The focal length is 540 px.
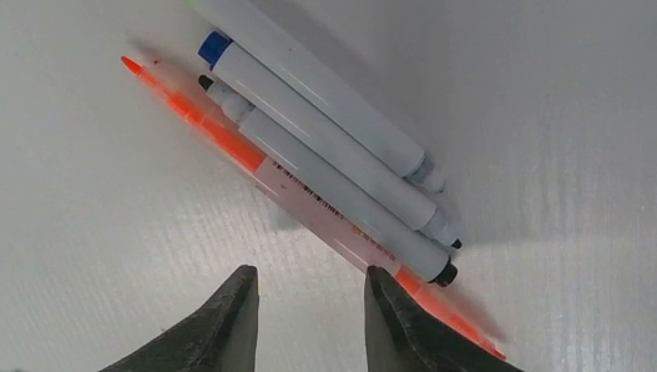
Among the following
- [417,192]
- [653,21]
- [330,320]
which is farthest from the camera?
[330,320]

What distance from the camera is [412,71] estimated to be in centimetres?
13.2

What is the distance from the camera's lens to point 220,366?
0.081 meters

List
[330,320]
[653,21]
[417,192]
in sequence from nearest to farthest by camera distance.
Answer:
[653,21] < [417,192] < [330,320]

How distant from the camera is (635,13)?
118mm

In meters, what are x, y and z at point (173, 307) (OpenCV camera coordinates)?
(-0.053, 0.042, 0.181)

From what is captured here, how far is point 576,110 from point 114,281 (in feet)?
0.494

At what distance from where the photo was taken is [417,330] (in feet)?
0.315

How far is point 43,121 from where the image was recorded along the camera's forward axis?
0.158 metres

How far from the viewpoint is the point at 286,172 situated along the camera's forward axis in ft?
0.491

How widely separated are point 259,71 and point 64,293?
115 millimetres

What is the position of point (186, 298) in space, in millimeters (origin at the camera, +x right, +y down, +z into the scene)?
(-48, 38, 178)

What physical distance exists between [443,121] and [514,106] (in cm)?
1.7

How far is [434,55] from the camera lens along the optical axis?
13.0 cm

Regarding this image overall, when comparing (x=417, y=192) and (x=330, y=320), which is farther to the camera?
(x=330, y=320)

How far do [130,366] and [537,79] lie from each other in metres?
0.106

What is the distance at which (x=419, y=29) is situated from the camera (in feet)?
0.418

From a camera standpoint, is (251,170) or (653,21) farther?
(251,170)

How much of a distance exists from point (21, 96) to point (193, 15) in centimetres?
6.1

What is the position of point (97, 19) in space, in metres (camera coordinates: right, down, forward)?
(-0.060, -0.043, 0.141)

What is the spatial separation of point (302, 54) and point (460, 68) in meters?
0.038

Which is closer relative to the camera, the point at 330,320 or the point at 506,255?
the point at 506,255

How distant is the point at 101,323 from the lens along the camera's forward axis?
0.628 ft
